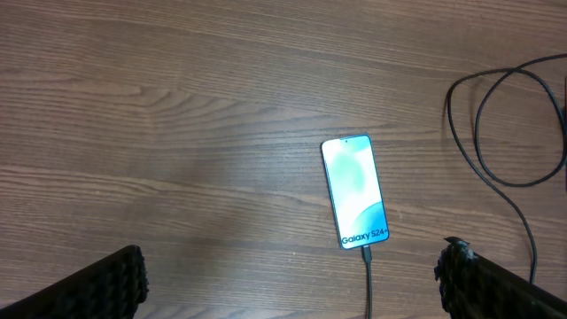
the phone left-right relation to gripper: right
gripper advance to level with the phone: 271 mm
